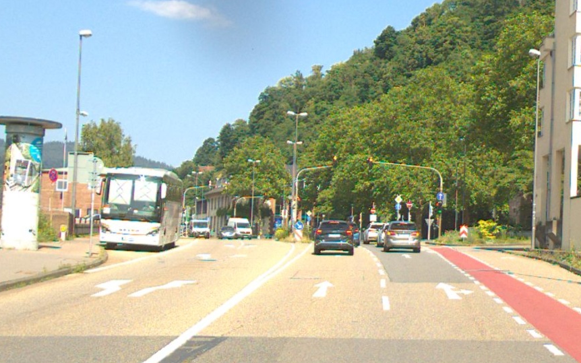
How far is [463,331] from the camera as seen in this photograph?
14.9m

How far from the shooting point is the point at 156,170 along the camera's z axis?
5391 cm

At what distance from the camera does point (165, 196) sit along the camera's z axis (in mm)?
47763

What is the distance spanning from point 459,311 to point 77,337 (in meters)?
6.58

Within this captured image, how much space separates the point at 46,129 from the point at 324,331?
26328 millimetres

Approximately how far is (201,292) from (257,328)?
24.0 ft

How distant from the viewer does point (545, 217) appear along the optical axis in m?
61.2

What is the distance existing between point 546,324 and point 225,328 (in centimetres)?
473

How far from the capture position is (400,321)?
53.7ft

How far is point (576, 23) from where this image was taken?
179 feet

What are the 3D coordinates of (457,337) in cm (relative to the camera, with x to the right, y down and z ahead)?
(219, 196, 1419)

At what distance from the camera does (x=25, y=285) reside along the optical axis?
2468 centimetres

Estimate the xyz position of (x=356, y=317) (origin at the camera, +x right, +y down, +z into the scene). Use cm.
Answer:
(102, 201, 1686)

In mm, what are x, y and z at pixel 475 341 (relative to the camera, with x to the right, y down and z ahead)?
(2340, 1947, 13644)

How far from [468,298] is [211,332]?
7.82 metres

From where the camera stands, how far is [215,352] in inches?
494

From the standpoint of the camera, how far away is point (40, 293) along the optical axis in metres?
22.7
